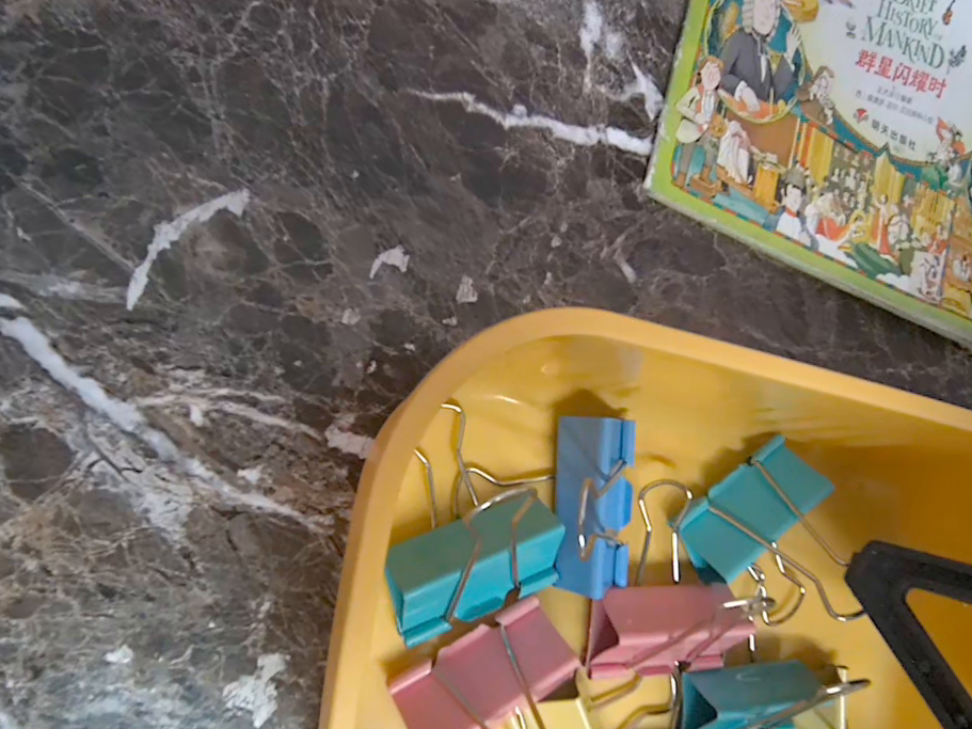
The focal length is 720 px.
Q1. In a per-half count of items, which half's total, right or left, does the teal binder clip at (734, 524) not add to?
A1. left

Q2. Does the teal binder clip come after or before the image centre in a left-to-right scan?
A2. after

